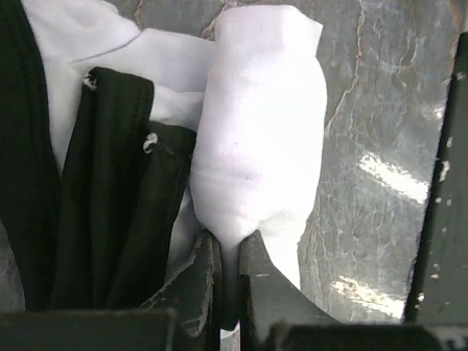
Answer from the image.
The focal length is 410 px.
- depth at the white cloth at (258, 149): 13 centimetres.
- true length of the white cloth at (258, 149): 7 centimetres.
